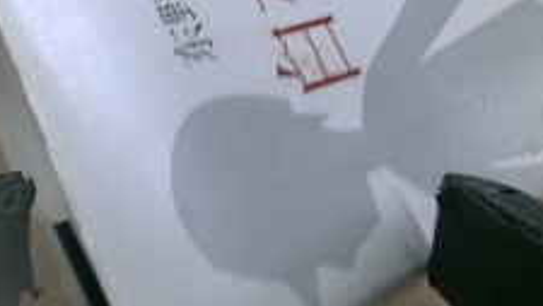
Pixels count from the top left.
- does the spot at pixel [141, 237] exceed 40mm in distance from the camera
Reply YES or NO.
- YES
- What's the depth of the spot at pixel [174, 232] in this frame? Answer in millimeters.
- That's 90mm.
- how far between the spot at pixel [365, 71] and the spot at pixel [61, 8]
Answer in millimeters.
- I get 65mm.
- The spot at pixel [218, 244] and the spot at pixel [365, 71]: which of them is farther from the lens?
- The spot at pixel [365, 71], I'd say.
